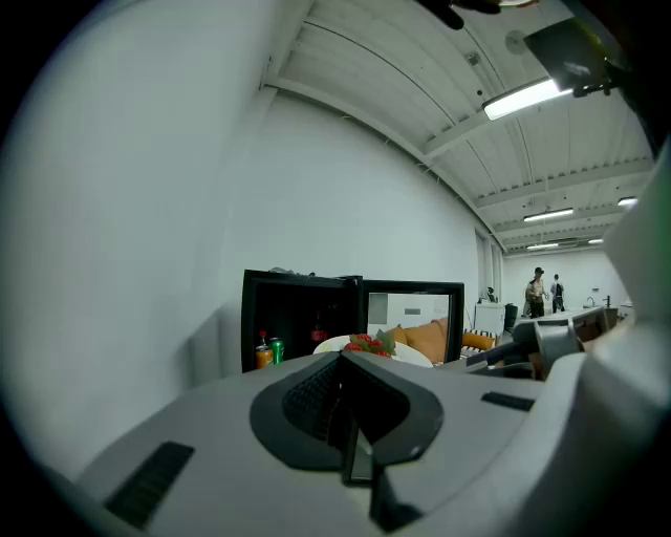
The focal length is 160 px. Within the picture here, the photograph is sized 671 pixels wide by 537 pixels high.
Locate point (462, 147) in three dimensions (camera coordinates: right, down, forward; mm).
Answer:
(1566, -1535, 1370)

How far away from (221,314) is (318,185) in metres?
1.087

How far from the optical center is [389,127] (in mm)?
1328

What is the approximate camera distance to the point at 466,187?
6.609 ft

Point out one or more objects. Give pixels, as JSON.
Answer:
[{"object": "plate", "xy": [410, 355]}]

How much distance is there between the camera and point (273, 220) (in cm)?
94.8

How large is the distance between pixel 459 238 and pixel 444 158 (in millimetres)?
1190

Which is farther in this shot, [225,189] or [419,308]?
[225,189]

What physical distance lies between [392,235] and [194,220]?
4.956 feet

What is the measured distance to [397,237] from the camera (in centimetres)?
142.8

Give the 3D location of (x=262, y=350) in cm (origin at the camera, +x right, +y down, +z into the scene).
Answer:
(-25.8, 28.0, 48.1)

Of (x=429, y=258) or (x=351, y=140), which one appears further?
(x=429, y=258)

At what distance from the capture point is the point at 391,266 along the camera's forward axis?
1371 millimetres

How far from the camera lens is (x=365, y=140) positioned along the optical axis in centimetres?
135.5

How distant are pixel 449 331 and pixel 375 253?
907mm

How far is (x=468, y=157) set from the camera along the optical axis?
1493 mm

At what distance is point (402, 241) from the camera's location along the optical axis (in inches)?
57.15

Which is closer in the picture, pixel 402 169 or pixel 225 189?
pixel 225 189
